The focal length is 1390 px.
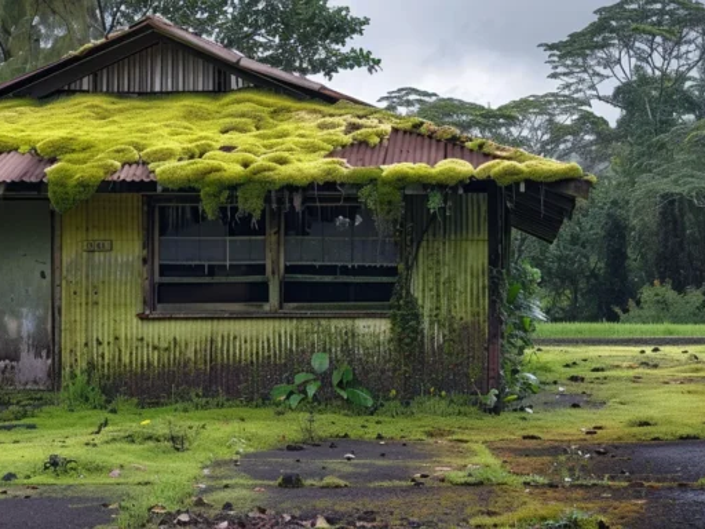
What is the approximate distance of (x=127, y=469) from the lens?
31.6ft

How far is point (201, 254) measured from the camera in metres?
13.7

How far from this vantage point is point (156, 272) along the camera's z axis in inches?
539

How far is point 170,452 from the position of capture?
10.5 meters

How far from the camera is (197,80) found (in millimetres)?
16284

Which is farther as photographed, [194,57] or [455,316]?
[194,57]

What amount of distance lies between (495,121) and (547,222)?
106ft

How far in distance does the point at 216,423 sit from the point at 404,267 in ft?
8.06

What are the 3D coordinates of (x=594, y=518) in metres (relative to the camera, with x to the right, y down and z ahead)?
(1.33, 1.40, 7.81)

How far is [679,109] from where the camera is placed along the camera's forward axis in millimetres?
53589

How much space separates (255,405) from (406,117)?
3715 mm

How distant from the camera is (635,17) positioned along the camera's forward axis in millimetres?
52953

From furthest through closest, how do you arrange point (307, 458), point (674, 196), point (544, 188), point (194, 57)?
point (674, 196) → point (194, 57) → point (544, 188) → point (307, 458)

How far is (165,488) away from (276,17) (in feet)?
88.6

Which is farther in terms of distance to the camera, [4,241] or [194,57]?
[194,57]

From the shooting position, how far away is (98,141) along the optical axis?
13676mm

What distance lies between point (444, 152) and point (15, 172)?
4.15 m

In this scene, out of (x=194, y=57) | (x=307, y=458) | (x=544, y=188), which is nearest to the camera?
(x=307, y=458)

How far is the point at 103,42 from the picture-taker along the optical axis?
1592cm

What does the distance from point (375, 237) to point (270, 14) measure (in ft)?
71.4

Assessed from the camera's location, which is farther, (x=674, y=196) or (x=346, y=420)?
(x=674, y=196)

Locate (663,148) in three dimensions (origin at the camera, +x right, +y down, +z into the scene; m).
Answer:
(10.62, -4.00, 48.79)

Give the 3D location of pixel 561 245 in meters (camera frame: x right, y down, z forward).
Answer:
(6.47, -0.58, 43.99)
